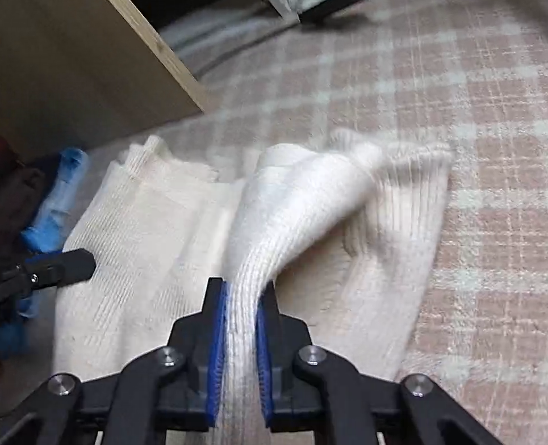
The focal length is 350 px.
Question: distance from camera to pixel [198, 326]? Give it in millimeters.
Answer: I'd say 92 mm.

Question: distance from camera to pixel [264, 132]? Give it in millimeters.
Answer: I'd say 255 mm.

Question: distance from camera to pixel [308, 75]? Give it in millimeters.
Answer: I'd say 251 mm.

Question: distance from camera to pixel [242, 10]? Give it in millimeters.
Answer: I'd say 341 mm.

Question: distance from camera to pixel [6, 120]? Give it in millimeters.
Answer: I'd say 424 mm.

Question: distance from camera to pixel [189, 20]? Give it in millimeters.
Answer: I'd say 393 mm.

